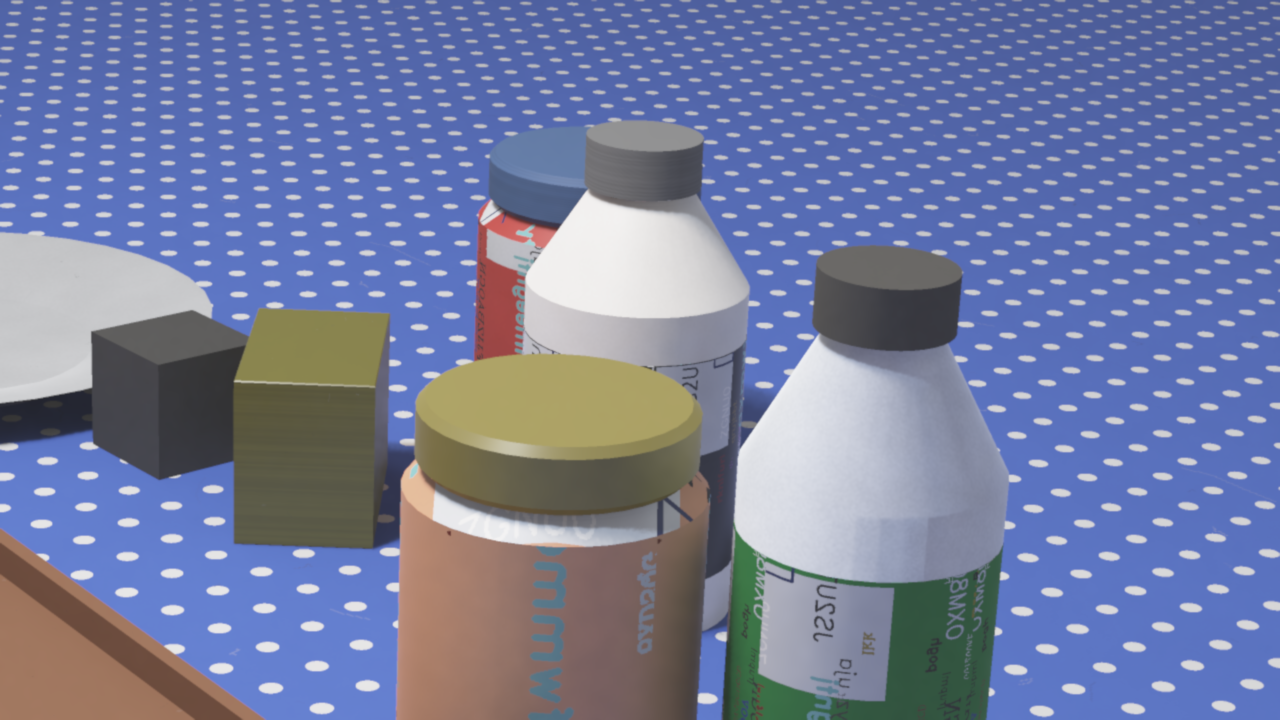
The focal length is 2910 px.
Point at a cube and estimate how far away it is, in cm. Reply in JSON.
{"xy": [166, 392], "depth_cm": 84.0}
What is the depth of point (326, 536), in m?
0.805
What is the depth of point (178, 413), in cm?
84.5
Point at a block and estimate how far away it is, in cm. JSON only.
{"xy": [311, 428], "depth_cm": 79.4}
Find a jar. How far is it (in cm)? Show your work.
Position in the image: (552, 544)
Endpoints: (400, 535), (707, 541)
Apparent span = sqrt((707 - 400)^2 + (541 - 535)^2) = 307 px
True span ≈ 6.5 cm
Depth = focal length * true span / apparent span = 2910 * 6.5 / 307 = 61.6 cm
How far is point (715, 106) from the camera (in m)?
1.290
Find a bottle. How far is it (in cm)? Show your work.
Position in the image: (869, 512)
Endpoints: (737, 478), (1007, 495)
Apparent span = sqrt((1007 - 737)^2 + (495 - 478)^2) = 271 px
True span ≈ 5.5 cm
Depth = focal length * true span / apparent span = 2910 * 5.5 / 271 = 59.1 cm
